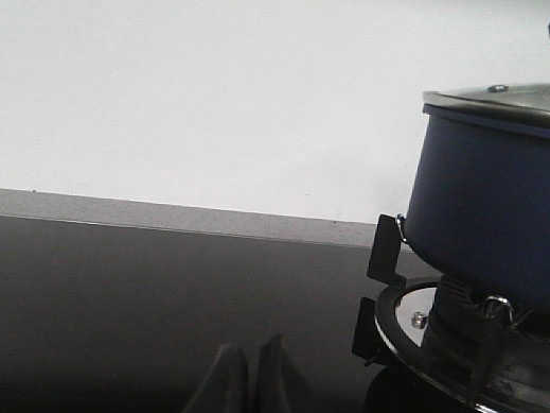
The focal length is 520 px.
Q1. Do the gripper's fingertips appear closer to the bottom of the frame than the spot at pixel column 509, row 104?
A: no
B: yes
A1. B

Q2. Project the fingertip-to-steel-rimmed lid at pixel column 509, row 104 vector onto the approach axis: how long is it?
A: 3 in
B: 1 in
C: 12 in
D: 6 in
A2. D

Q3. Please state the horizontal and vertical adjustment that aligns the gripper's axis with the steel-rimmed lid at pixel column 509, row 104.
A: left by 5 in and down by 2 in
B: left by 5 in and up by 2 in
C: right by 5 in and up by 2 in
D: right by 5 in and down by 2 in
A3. C

